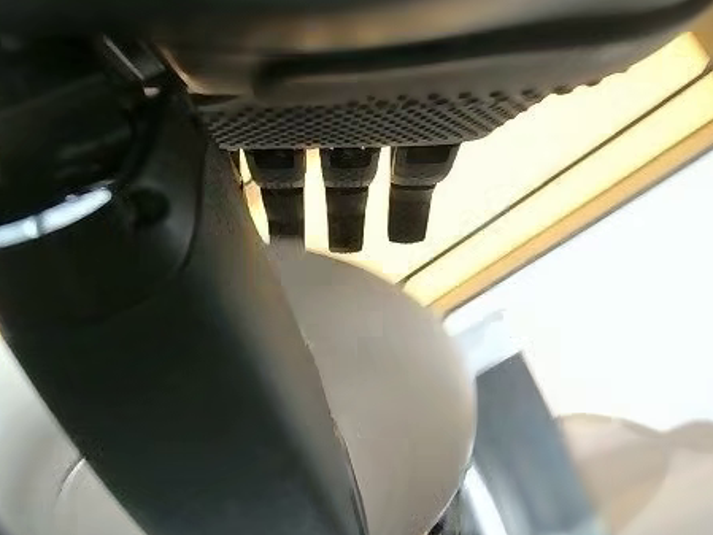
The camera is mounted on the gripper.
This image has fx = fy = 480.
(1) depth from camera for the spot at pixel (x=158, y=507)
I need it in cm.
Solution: It's 6.6 centimetres away.
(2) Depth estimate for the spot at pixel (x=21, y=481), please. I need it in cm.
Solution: Its depth is about 12.6 centimetres.
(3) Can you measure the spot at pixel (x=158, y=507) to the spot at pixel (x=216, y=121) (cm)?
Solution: Looks like 5.6 centimetres.
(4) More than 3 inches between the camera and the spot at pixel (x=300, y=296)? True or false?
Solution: True.
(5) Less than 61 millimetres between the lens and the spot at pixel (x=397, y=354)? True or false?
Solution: False.
